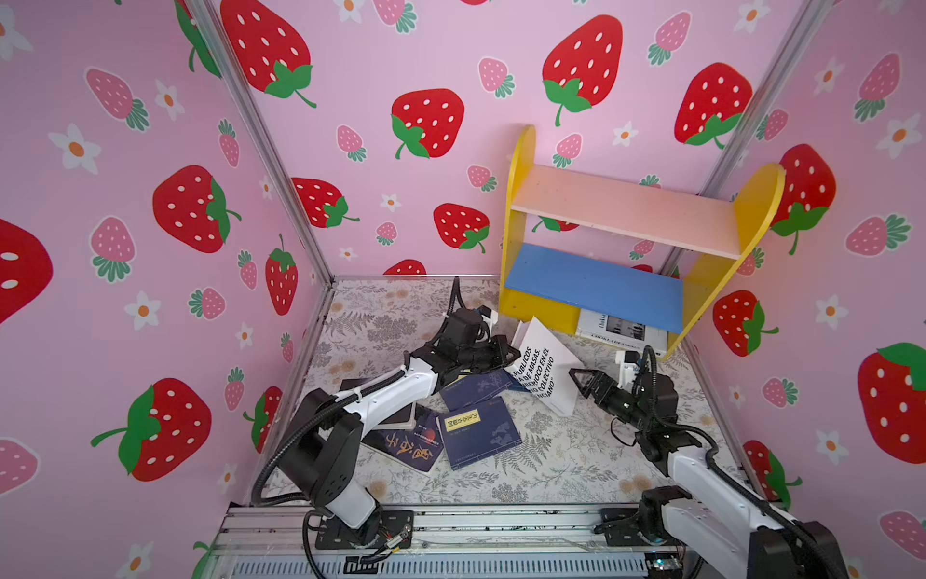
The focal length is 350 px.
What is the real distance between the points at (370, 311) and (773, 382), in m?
1.097
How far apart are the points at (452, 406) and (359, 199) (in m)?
0.662
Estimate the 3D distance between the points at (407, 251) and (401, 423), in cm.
58.9
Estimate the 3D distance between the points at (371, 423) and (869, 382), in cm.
85.7
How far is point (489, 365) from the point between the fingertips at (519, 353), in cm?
10.9
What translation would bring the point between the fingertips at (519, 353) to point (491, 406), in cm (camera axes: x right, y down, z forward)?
-6.1, 14.9, 9.2
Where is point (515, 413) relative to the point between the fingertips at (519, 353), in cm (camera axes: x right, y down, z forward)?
0.1, 16.8, 9.2
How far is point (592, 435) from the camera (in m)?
0.889
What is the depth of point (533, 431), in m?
0.898
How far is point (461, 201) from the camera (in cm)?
106.6
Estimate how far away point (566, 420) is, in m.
0.914
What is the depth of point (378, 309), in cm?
115.6
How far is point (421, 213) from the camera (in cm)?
108.9
